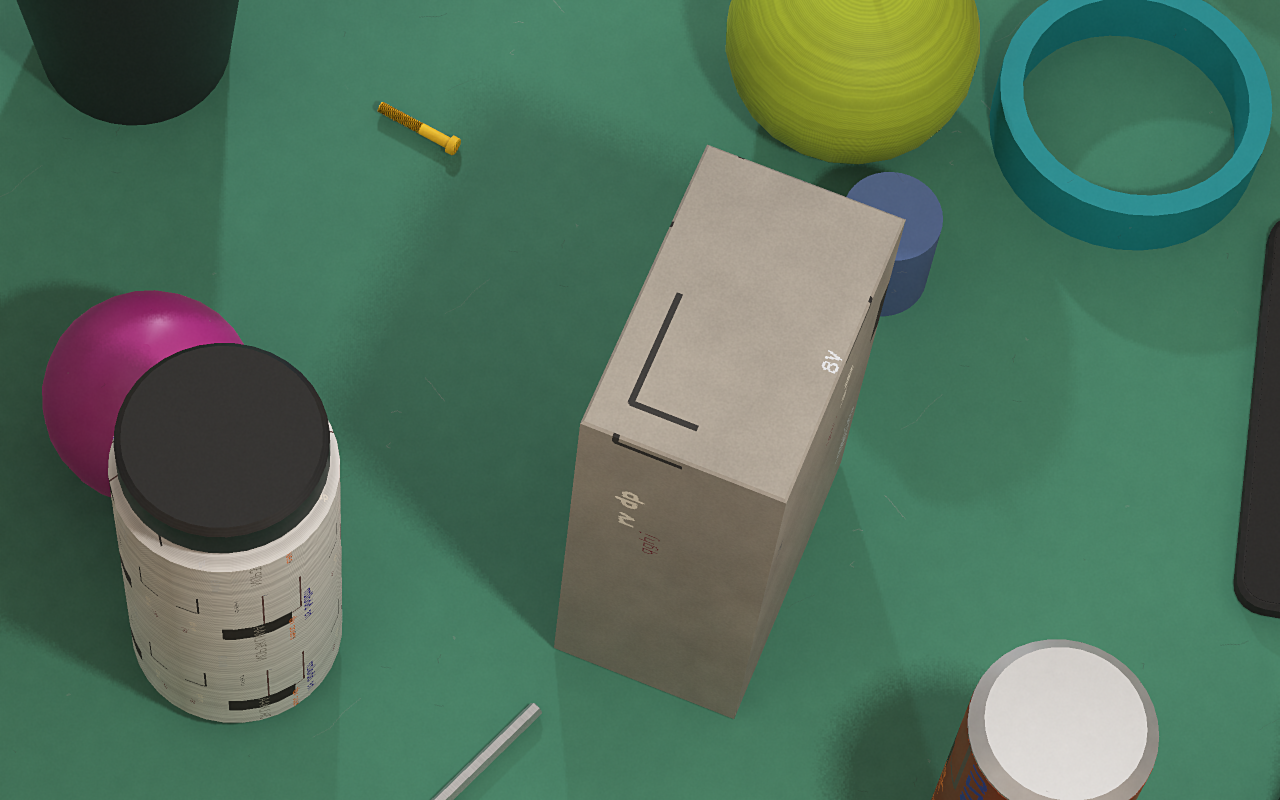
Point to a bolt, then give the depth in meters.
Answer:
[421, 128], 1.244 meters

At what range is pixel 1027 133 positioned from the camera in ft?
4.056

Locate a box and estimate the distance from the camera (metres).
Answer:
(720, 428), 1.026 metres

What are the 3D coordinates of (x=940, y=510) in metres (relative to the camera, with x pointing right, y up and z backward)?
(0.096, -0.035, -1.200)

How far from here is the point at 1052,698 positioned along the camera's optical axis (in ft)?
3.377

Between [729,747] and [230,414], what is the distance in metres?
0.211

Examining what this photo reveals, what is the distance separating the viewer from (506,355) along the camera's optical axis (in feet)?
3.985

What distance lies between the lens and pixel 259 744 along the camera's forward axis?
1150 millimetres

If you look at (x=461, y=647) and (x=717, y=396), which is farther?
(x=461, y=647)

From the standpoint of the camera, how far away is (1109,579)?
1.194 metres

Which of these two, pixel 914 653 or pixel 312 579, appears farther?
pixel 914 653

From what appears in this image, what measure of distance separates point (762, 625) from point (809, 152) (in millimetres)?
180

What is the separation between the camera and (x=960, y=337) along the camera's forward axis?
1228 millimetres

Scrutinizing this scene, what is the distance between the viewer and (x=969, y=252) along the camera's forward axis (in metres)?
1.243

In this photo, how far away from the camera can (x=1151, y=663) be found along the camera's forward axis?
1.182m

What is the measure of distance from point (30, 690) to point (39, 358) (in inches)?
4.50

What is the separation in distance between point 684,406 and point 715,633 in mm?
108

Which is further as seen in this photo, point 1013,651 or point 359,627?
point 359,627

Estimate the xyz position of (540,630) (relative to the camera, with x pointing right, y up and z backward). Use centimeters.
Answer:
(-3.1, -7.2, -117.3)
